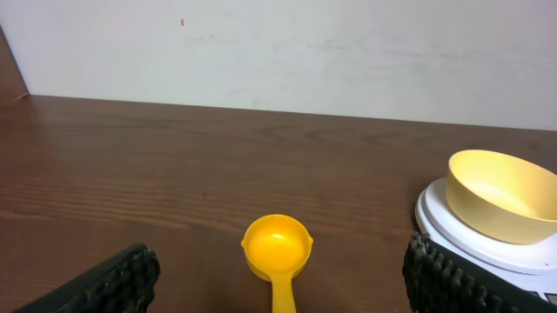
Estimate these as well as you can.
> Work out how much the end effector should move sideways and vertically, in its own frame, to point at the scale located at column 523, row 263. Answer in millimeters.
It's 223 millimeters right and 129 millimeters down in the gripper's frame.
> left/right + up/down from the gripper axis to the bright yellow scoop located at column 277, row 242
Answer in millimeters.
It's 4 millimeters left and 128 millimeters down.
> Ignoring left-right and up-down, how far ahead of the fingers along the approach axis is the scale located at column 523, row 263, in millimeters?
It's 118 millimeters.
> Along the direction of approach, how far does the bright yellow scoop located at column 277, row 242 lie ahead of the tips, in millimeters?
Roughly 146 millimeters.
